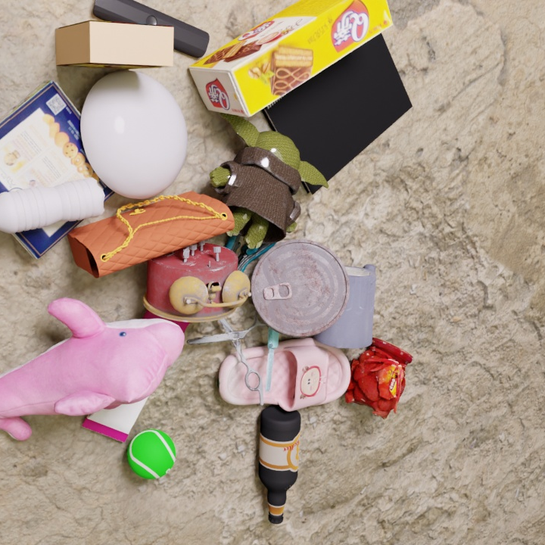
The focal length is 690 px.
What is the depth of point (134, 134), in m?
0.780
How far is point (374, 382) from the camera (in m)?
1.014
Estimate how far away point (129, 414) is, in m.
0.910
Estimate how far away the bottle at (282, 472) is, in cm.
104.1
